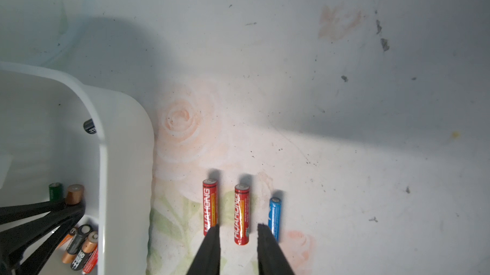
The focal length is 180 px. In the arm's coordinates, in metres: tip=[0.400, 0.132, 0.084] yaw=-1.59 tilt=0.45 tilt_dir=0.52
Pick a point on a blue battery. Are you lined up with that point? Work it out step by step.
Blue battery: pixel (275, 205)
Where the gripper would land: (252, 180)
Error right in the image ≈ 0.021 m
Error up in the image ≈ -0.015 m
Image right, in the arm's axes = (cos(yaw), sin(yaw)) = (cos(-1.59), sin(-1.59)) = (-0.019, -1.000)
Image up, in the arm's axes = (-sin(yaw), cos(yaw)) = (1.000, -0.019)
Move = error right * image right + error up * image up = 0.021 * (-0.019, -1.000) + (-0.015) * (1.000, -0.019) = (-0.015, -0.021) m
Goal = tip + move = (0.400, 0.132) + (-0.015, -0.021) = (0.385, 0.111) m
Length of the move = sqrt((-0.015)^2 + (-0.021)^2) = 0.026 m
Lined up (within 0.02 m)? 0.026 >= 0.02, so no
